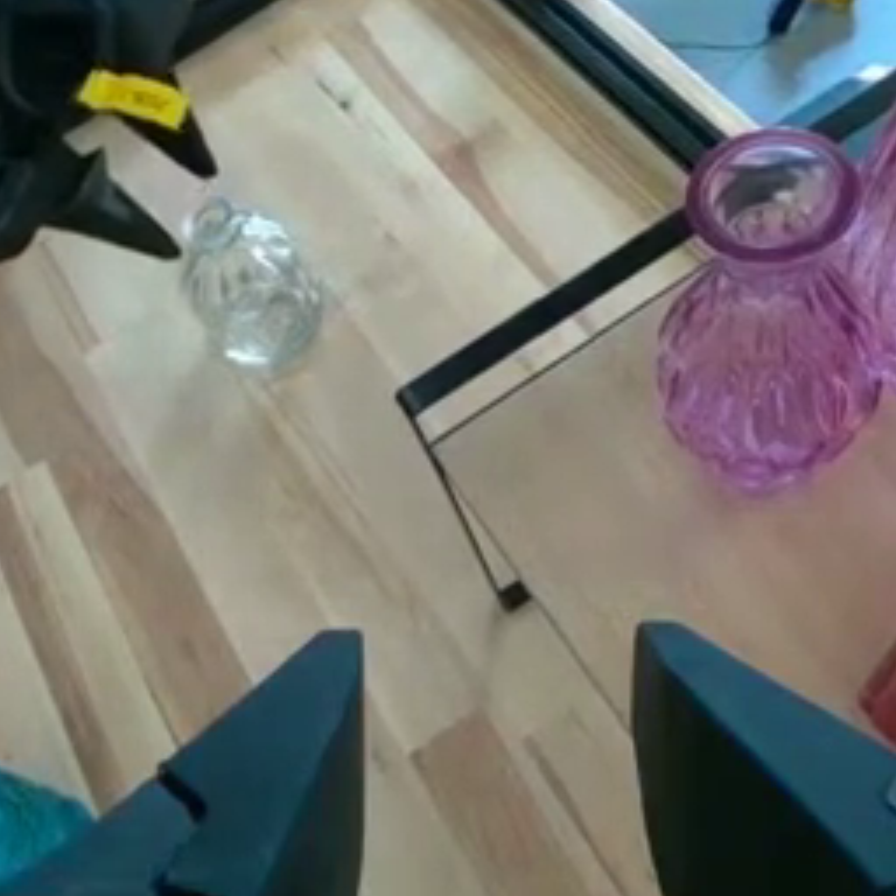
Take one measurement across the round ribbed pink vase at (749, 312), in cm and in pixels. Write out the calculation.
Real span: about 5.0 cm
Edges: (664, 320), (852, 303)
Apparent span = sqrt((852 - 664)^2 + (320 - 303)^2) = 189 px
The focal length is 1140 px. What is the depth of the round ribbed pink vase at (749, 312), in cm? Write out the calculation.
Depth = focal length * real span / apparent span = 1140 * 5.0 / 189 = 30.2 cm
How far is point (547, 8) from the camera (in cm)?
65.0
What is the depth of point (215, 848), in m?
0.06
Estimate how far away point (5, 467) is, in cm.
61.5
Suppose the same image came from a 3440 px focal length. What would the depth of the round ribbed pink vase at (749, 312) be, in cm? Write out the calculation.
Depth = focal length * real span / apparent span = 3440 * 5.0 / 189 = 91.0 cm
